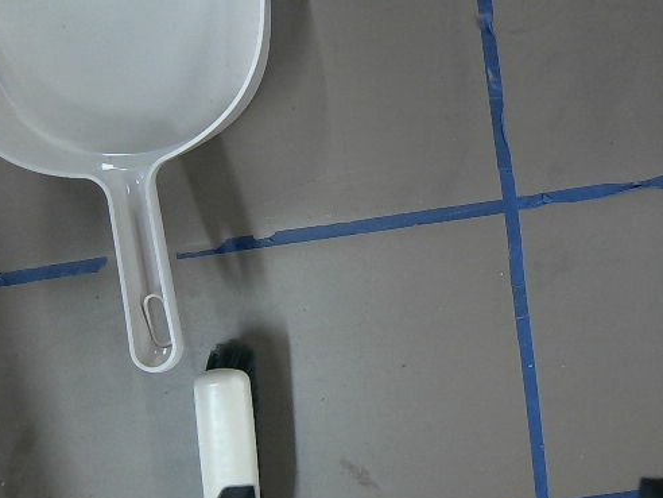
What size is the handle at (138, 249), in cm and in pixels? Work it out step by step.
Physical span ≈ 13.1 cm
Opposite edges: (126, 168), (158, 371)
Span in pixels = √((158 − 126)² + (371 − 168)²) = 206 px
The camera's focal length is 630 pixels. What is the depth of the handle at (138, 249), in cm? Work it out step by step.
Depth = focal length × physical span / span in pixels = 630 × 13.1 / 206 = 40.1 cm
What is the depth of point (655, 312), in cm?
46.9
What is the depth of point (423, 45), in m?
0.44
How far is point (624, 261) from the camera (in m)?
0.46
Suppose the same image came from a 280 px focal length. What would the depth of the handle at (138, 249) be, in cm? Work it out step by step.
Depth = focal length × physical span / span in pixels = 280 × 13.1 / 206 = 17.8 cm
